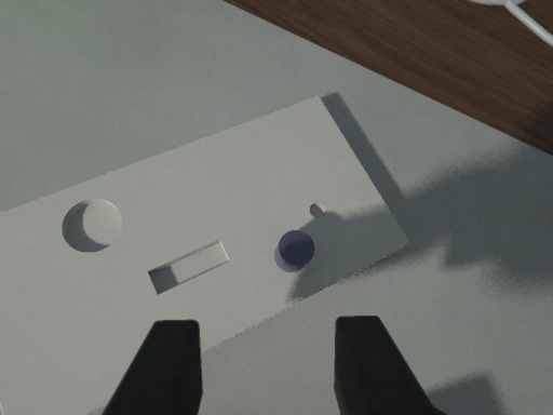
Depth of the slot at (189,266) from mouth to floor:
0.5 cm
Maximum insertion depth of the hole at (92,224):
0.4 cm
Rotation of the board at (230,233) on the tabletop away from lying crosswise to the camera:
27°
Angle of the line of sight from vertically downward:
22°
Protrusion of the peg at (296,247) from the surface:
1.2 cm
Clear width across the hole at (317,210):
0.6 cm
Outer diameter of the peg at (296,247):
1.2 cm
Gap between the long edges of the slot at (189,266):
0.9 cm
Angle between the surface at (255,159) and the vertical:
90°
